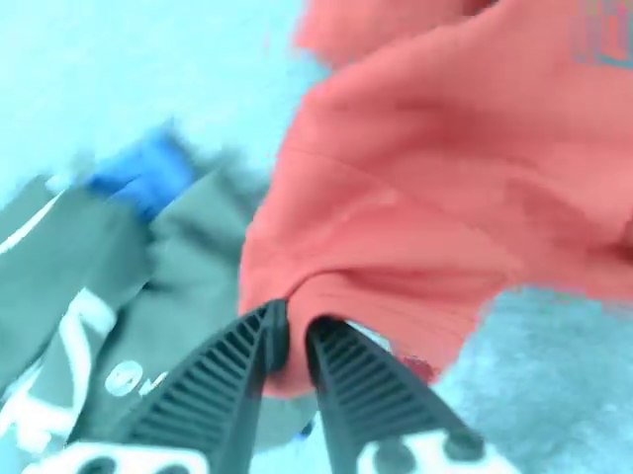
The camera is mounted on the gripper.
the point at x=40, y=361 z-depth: 0.177 m
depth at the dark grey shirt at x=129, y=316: 0.194 m
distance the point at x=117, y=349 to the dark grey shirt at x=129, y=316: 0.015 m
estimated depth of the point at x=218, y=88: 0.233 m
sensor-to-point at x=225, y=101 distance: 0.233 m
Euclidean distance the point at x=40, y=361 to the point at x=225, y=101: 0.147 m
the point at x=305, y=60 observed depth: 0.224 m
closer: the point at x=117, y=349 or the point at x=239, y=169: the point at x=117, y=349
